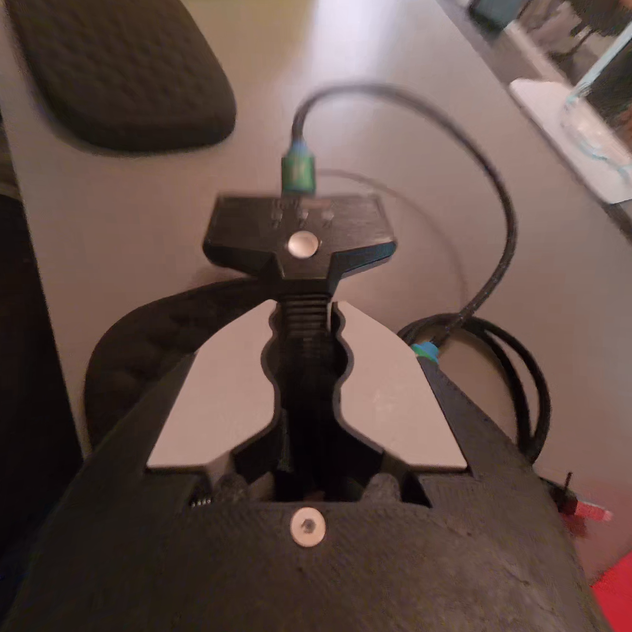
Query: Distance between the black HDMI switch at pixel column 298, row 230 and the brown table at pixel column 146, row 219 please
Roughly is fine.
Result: about 111 millimetres
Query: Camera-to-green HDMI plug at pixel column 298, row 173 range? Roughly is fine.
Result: about 157 millimetres
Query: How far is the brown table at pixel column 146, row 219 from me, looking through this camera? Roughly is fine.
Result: about 185 millimetres
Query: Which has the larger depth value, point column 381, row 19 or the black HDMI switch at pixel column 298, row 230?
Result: point column 381, row 19
